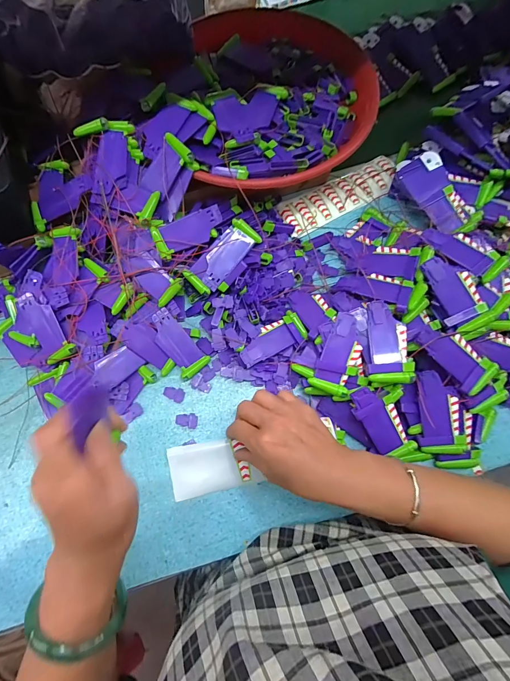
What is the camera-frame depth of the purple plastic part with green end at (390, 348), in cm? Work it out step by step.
Edge pixels: (379, 301), (381, 385)
Physical span parallel to the image plane: about 9.3 cm
Span in the image = sqrt((381 - 379)^2 + (385 - 301)^2) = 84 px
Focal length: about 320 px
Depth = focal length * physical span / span in the image = 320 * 9.3 / 84 = 35.4 cm
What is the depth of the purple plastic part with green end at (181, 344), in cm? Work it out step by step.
Edge pixels: (153, 315), (201, 370)
Physical span parallel to the image plane: about 9.1 cm
Span in the image = sqrt((201 - 153)^2 + (370 - 315)^2) = 73 px
Depth = focal length * physical span / span in the image = 320 * 9.1 / 73 = 39.9 cm
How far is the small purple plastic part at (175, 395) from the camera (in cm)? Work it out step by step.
Edge pixels: (163, 394), (185, 394)
Physical span parallel to the image plane: about 2.7 cm
Span in the image = 185 - 163 = 22 px
Depth = focal length * physical span / span in the image = 320 * 2.7 / 22 = 39.3 cm
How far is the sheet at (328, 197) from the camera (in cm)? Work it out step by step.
Edge pixels: (284, 222), (394, 165)
Physical span parallel to the image plane: about 18.1 cm
Span in the image = sqrt((394 - 284)^2 + (222 - 165)^2) = 124 px
Depth = focal length * physical span / span in the image = 320 * 18.1 / 124 = 46.7 cm
